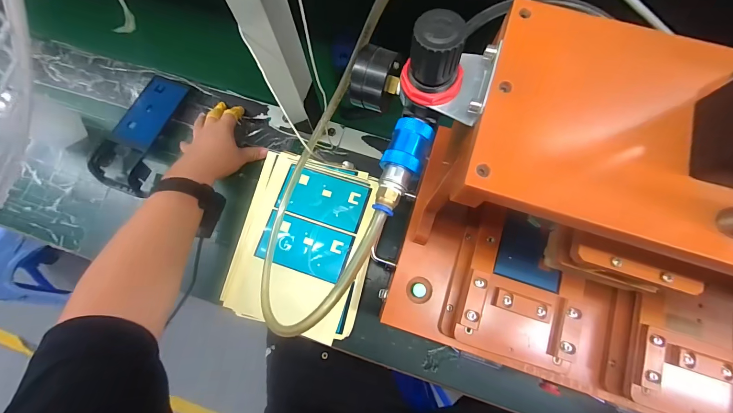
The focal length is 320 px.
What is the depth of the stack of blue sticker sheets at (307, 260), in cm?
46.9
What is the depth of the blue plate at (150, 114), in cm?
55.1
